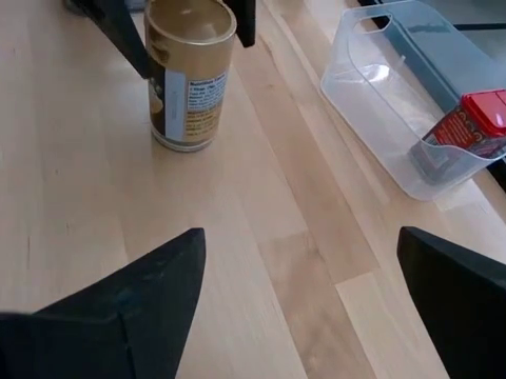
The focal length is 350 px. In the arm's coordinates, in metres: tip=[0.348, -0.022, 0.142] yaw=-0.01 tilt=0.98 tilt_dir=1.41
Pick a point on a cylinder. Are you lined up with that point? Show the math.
Cylinder: pixel (187, 73)
Where the gripper would land if it went straight down: (237, 343)
Offset right in the image: about -0.053 m
Offset up in the image: about 0.143 m
Image right, in the arm's axes = (cos(yaw), sin(yaw)) = (cos(-0.01), sin(-0.01)) = (1.000, -0.010)
Image up, in the arm's axes = (-sin(yaw), cos(yaw)) = (0.010, 1.000)
Move = offset right * image right + offset up * image up = -0.053 * (1.000, -0.010) + 0.143 * (0.010, 1.000) = (-0.052, 0.144) m
Target = tip + move = (0.348, -0.022) + (-0.052, 0.144) = (0.296, 0.122) m
Distance to move = sqrt((-0.052)^2 + 0.144^2) = 0.153 m
Lined up (within 0.02 m)? 0.153 >= 0.02, so no
